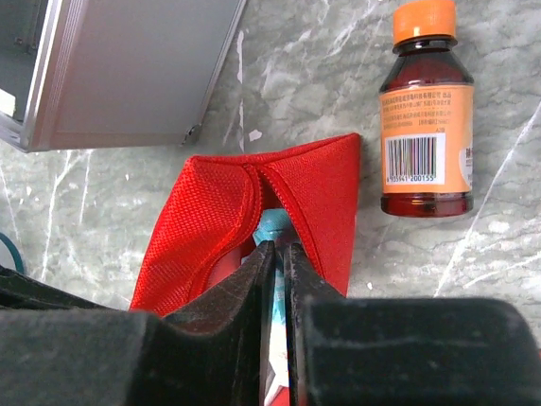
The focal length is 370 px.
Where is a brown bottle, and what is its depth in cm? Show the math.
Pixel: (427, 88)
Edges: (380, 107), (471, 107)
Size in the image = 471 − 380 = 91 px
True size ≈ 4.0 cm
Distance from the camera = focal length × true size ÷ size in the image = 370 × 4.0 ÷ 91 = 16.3 cm
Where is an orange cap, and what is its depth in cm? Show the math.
Pixel: (425, 17)
Edges: (393, 23), (455, 16)
Size in the image = √((455 − 393)² + (23 − 16)²) = 62 px
True size ≈ 2.8 cm
Distance from the camera = focal length × true size ÷ size in the image = 370 × 2.8 ÷ 62 = 16.7 cm
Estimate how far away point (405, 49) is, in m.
0.176
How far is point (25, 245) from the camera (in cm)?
31.3
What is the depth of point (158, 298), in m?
0.142
